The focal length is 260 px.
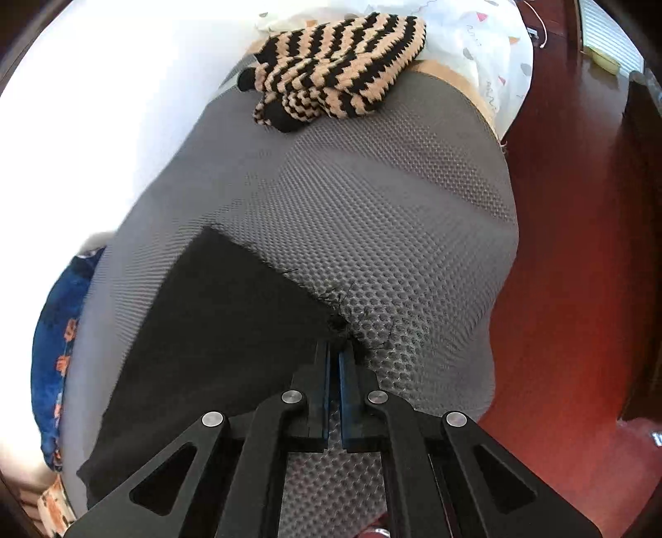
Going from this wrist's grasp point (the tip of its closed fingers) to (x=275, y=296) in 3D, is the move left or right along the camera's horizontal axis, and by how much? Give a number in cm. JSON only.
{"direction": "left", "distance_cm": 3.8}

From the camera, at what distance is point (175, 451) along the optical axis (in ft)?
0.170

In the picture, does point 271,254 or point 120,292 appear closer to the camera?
point 271,254

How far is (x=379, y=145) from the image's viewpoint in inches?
9.34

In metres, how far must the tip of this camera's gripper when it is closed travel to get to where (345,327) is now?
0.014

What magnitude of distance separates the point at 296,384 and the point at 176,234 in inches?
9.78

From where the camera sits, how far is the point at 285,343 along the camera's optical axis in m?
0.149

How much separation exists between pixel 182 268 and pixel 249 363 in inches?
4.96

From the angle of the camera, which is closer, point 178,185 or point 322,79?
point 322,79

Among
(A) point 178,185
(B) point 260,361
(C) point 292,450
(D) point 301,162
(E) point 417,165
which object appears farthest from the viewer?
(A) point 178,185

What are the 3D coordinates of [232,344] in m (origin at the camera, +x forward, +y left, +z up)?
(0.161, 0.067, -0.044)

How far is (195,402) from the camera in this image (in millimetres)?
146

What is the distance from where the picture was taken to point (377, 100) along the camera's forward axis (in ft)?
0.761

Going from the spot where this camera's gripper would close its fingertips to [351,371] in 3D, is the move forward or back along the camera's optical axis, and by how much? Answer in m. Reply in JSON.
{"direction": "back", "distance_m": 0.031}

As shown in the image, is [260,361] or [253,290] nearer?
[260,361]

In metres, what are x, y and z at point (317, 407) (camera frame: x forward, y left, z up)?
(0.076, 0.004, -0.042)

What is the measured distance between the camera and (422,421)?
0.070 metres

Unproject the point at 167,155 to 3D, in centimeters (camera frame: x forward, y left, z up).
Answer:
(43.0, 36.1, 27.5)

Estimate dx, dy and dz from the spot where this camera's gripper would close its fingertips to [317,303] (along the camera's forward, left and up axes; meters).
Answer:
(0.029, 0.010, 0.022)

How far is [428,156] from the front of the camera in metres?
0.217

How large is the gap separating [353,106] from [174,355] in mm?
312

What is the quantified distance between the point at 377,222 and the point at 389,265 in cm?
3.9

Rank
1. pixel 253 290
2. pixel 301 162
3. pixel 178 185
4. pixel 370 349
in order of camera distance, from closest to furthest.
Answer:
pixel 370 349 → pixel 253 290 → pixel 301 162 → pixel 178 185

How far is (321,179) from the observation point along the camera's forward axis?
9.04 inches

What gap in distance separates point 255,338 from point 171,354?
8.7 cm

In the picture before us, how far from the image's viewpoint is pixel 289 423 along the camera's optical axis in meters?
0.070

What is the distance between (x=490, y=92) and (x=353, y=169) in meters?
0.303
